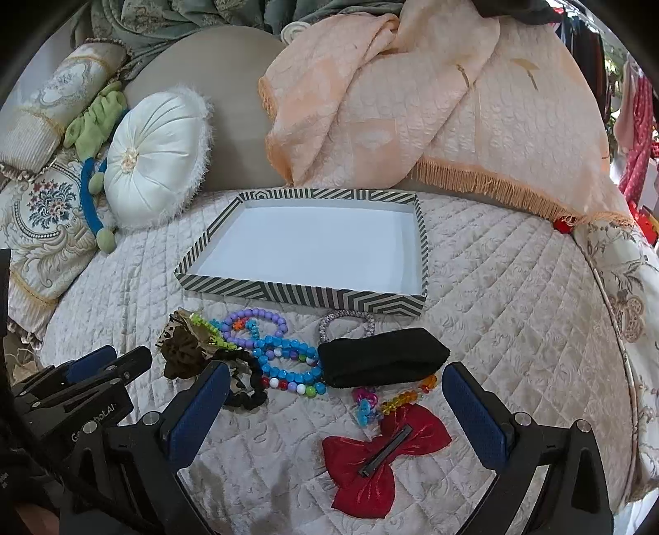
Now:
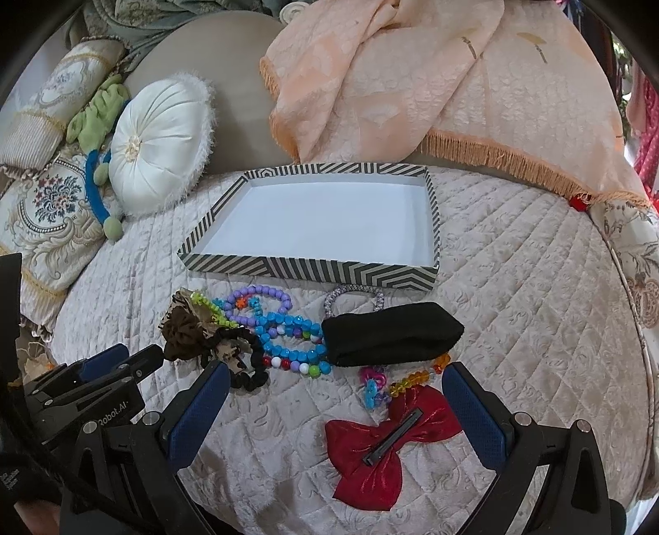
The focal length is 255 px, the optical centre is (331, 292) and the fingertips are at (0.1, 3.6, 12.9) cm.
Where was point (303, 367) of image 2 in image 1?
[300, 388]
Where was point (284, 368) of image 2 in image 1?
[282, 388]
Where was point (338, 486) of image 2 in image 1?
[336, 497]
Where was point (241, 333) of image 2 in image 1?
[240, 354]
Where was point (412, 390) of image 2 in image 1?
[402, 408]
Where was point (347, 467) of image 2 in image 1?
[343, 479]
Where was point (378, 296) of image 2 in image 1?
[370, 321]
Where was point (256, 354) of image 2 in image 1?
[255, 375]
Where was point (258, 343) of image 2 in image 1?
[256, 365]
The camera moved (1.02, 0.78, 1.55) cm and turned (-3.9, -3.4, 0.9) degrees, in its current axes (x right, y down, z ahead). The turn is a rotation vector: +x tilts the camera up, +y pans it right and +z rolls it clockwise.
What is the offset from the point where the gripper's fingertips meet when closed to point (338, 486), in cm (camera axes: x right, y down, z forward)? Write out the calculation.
Same point in image 1: (336, 497)
Lens distortion: too large to triangulate
Depth ≈ 13.7 cm
Right of the camera ≈ 0.5 cm
Down from the camera ≈ 13.3 cm
Offset = (right, down, depth) - fingertips = (0.5, 13.3, 13.7) - (0.1, 3.6, 12.9) = (0.4, 9.7, 0.8) cm
Between the fingers? no
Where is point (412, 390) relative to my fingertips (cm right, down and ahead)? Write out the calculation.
Same point in image 1: (402, 408)
Lens distortion: too large to triangulate
Depth ≈ 17.7 cm
Right of the camera ≈ 6.2 cm
Down from the camera ≈ 7.5 cm
Offset = (right, down, depth) - fingertips = (6.2, 7.5, 17.7) - (0.1, 3.6, 12.9) = (6.1, 3.9, 4.8) cm
Between the fingers? no
